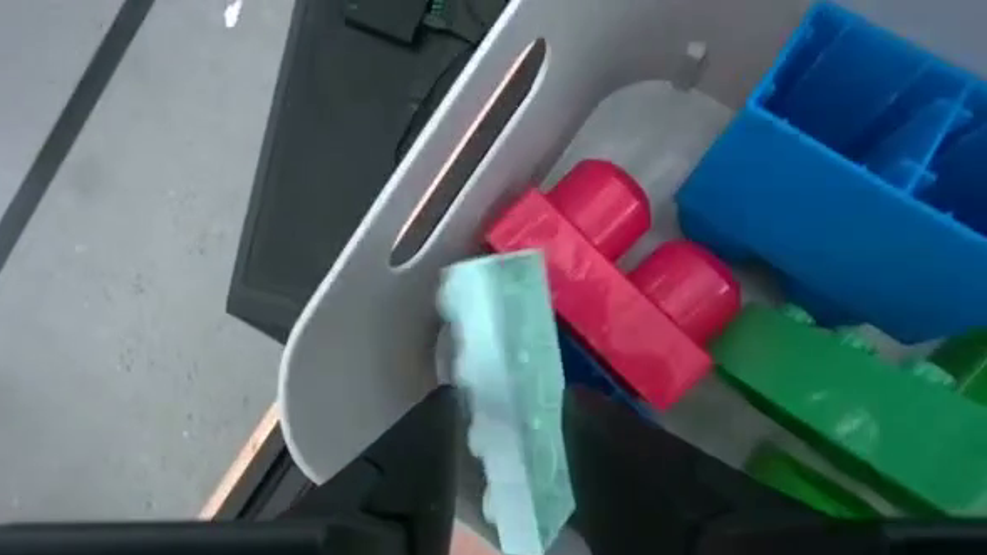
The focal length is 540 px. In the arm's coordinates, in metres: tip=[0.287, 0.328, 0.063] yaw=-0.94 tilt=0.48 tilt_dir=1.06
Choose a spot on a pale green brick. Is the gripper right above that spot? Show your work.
Pale green brick: at (510, 394)
Where the gripper would land: (506, 401)
Gap right in the picture ≈ 0.001 m
Gap up in the picture ≈ 0.001 m
Picture right, in the arm's axes = (cos(yaw), sin(yaw)) = (cos(-0.94), sin(-0.94)) = (0.590, -0.808)
Picture up, in the arm's axes = (-sin(yaw), cos(yaw)) = (0.808, 0.590)
Move = gap right · picture right + gap up · picture up = 0.001 · (0.590, -0.808) + 0.001 · (0.808, 0.590) = (0.001, 0.000) m
Target = tip + move = (0.287, 0.328) + (0.001, 0.000) = (0.288, 0.328) m
Length of the move = √(0.001² + 0.000²) = 0.001 m
Lined up (within 0.02 m)? 0.001 < 0.02, so yes
